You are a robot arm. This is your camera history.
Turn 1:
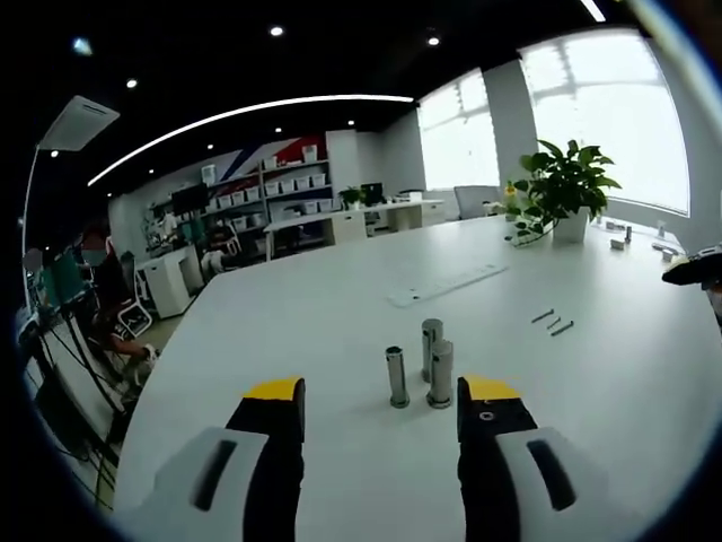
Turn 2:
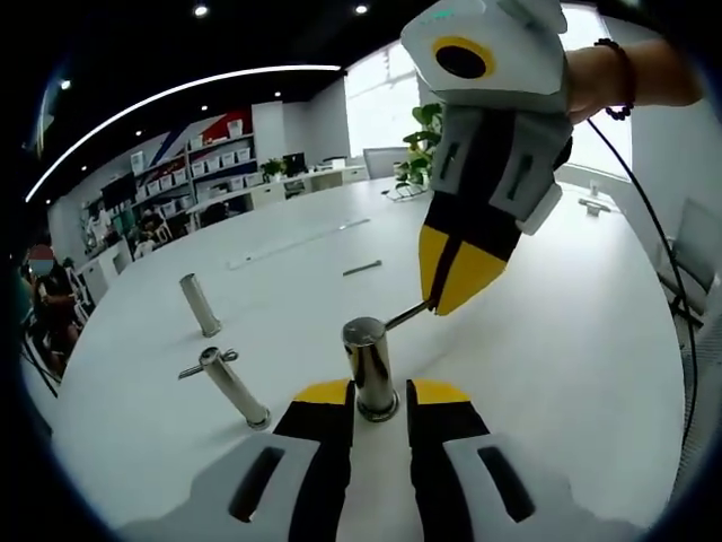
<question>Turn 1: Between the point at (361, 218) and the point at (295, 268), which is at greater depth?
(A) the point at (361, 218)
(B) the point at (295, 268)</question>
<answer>A</answer>
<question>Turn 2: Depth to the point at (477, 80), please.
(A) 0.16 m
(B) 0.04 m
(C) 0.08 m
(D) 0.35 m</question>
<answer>C</answer>
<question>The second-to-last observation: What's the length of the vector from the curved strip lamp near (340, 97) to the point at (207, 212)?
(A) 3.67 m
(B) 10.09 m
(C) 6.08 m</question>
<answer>A</answer>
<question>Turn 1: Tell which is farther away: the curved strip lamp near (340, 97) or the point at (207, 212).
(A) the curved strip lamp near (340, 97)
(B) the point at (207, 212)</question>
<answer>B</answer>
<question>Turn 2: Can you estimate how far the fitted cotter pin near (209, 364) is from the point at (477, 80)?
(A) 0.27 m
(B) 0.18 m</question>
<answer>B</answer>
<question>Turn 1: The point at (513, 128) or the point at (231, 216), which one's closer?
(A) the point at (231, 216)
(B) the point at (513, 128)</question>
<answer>B</answer>
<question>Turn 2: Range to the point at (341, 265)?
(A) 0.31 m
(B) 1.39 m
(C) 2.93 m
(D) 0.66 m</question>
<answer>A</answer>
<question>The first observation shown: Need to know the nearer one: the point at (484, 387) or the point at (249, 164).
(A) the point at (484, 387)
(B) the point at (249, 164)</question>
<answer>A</answer>
